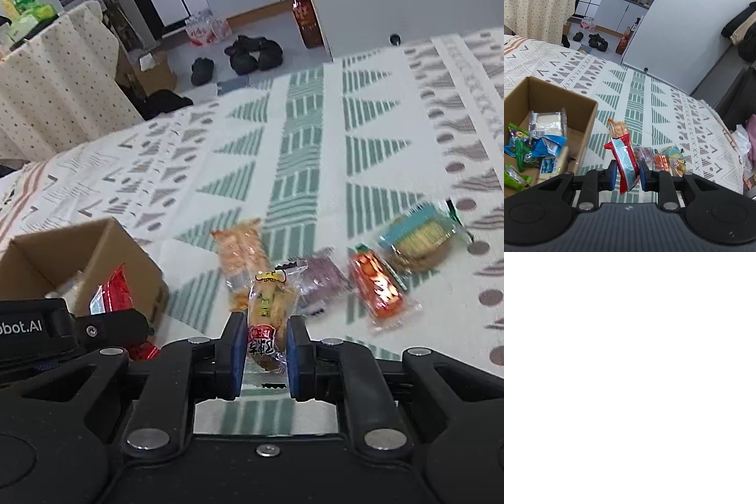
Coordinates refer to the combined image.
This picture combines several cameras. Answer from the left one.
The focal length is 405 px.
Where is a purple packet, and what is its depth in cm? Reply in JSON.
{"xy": [325, 280], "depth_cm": 27.7}
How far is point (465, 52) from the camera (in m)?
0.460
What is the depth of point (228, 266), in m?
0.325
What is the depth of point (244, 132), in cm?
52.9
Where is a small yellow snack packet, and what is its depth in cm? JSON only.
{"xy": [269, 307], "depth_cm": 13.2}
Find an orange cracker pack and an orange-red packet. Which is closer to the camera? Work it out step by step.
Orange cracker pack: at (241, 248), depth ≈ 33.5 cm
Orange-red packet: at (379, 288), depth ≈ 26.2 cm
Depths: 26.2 < 33.5
Closer: orange-red packet
